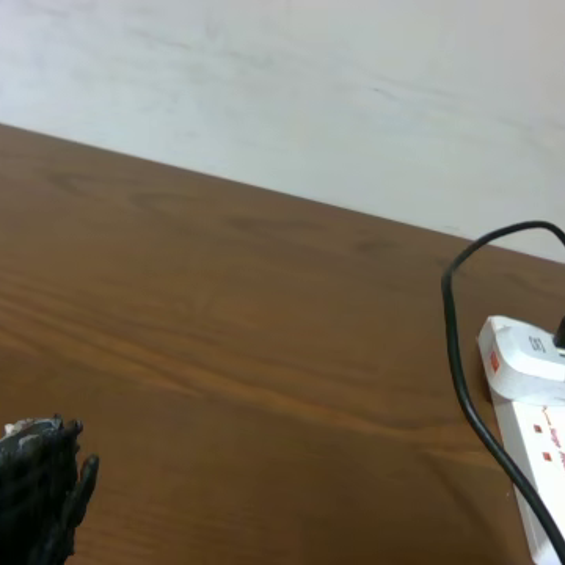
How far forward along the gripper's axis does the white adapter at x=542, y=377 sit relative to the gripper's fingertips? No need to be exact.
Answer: 0.20 m
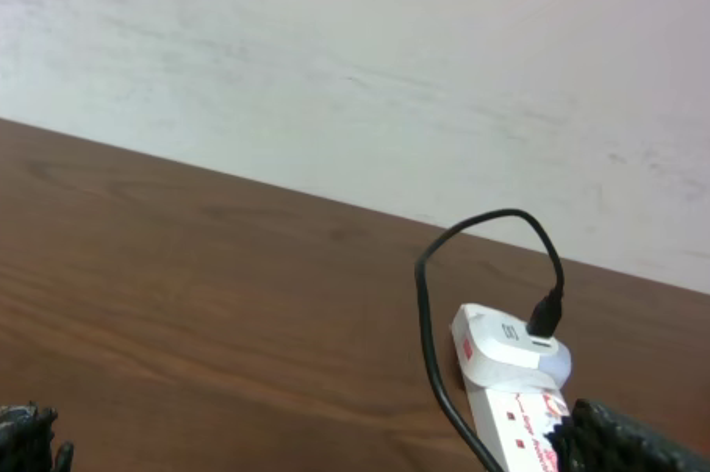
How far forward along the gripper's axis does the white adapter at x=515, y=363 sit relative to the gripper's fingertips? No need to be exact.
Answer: 0.20 m
